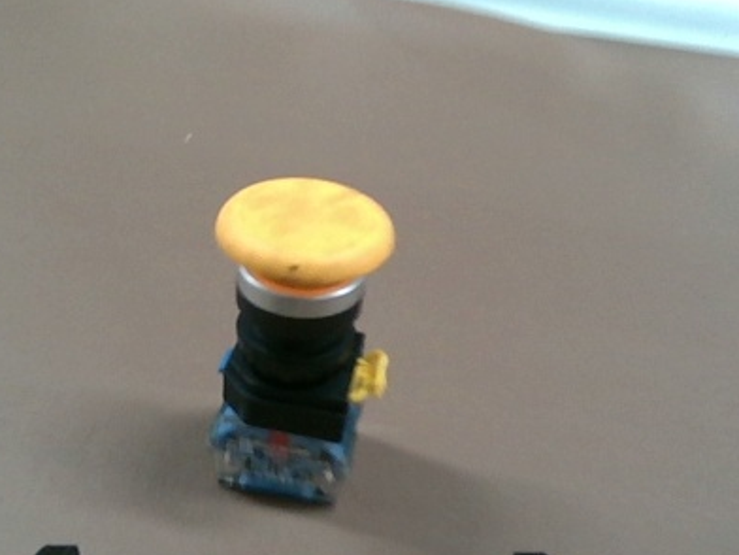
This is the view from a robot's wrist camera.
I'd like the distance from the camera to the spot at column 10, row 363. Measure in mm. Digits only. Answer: 217
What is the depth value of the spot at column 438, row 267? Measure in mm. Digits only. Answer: 285
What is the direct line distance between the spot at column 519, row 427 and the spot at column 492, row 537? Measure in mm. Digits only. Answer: 42
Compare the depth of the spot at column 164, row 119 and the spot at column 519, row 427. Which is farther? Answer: spot at column 164, row 119
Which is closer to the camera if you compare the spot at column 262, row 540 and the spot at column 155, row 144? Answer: spot at column 262, row 540
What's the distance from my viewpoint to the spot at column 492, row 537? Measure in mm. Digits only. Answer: 183
